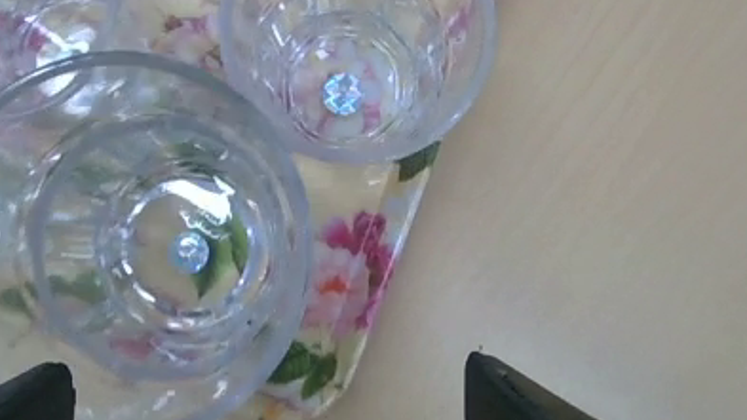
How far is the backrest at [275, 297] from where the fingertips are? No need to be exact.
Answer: Not visible
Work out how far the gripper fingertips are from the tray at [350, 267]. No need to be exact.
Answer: 10 centimeters
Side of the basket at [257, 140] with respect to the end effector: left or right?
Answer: Not visible
